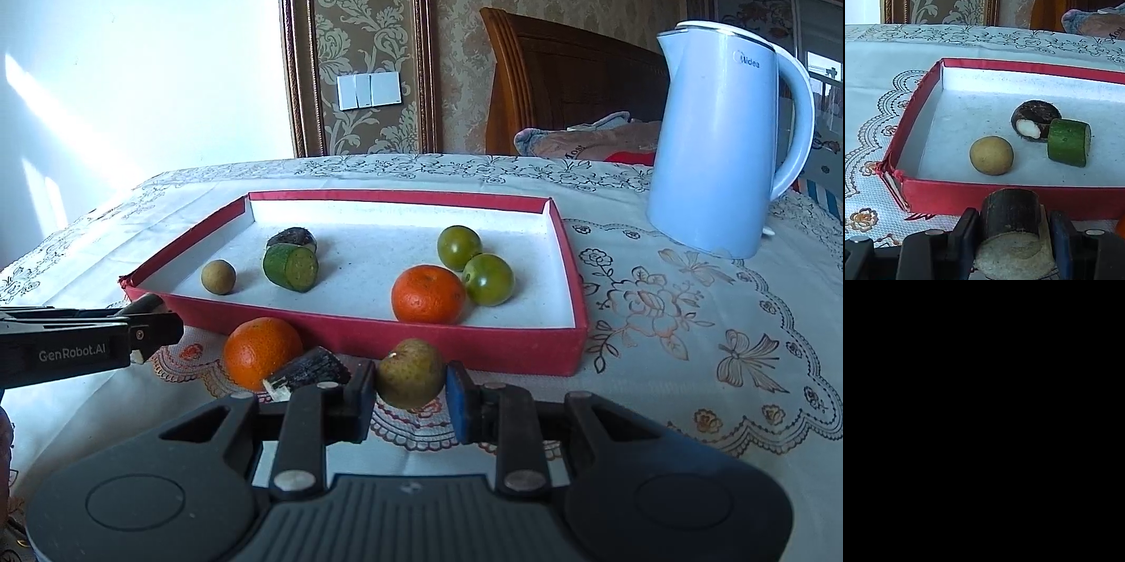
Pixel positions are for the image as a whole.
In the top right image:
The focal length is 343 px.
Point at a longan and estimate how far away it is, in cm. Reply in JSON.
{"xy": [991, 155], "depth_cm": 23.0}
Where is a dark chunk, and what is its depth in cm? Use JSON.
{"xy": [1029, 121], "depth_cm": 27.5}
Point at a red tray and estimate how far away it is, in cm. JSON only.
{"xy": [1108, 194], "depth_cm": 19.3}
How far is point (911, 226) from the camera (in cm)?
19.5
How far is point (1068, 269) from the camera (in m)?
0.100
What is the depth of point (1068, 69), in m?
0.356
